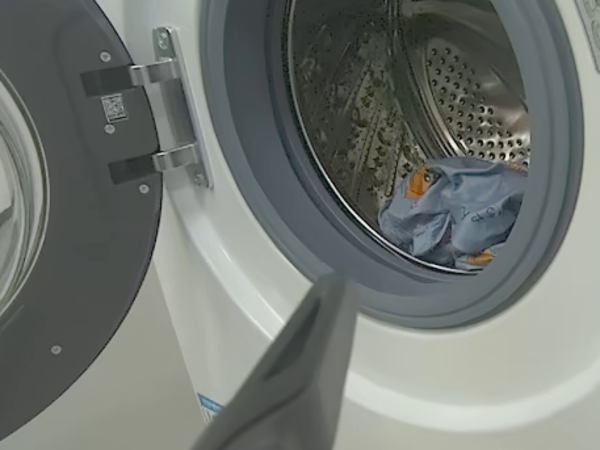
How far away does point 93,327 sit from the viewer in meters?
0.61

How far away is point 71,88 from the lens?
22.71 inches

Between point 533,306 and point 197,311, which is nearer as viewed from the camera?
point 533,306

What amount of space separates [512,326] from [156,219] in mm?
342

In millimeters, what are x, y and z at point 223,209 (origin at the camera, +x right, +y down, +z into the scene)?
(-69, -15, 650)

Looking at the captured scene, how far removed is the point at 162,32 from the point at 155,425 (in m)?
0.60

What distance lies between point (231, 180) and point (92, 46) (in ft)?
0.51

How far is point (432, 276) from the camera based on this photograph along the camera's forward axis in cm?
56.6

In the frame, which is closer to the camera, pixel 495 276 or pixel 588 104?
pixel 588 104

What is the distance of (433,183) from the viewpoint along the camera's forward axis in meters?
0.58

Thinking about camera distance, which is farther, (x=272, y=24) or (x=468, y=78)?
(x=468, y=78)

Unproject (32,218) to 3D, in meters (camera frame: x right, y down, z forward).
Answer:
(-0.206, -0.005, 0.576)

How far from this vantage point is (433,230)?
1.911 ft

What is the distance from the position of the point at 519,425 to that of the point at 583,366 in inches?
2.79

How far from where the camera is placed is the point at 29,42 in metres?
0.56

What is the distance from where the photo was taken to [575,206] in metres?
0.36

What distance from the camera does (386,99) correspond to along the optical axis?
2.870ft

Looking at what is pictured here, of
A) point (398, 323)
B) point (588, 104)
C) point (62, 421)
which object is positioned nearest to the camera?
point (588, 104)

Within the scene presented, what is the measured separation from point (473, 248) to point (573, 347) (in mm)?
154

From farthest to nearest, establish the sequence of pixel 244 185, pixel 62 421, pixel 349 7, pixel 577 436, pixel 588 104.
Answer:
pixel 62 421
pixel 349 7
pixel 244 185
pixel 577 436
pixel 588 104

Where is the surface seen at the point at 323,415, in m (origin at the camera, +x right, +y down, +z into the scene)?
(0.003, 0.025, 0.087)

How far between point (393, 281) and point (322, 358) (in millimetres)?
468

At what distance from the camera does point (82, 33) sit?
57.7cm
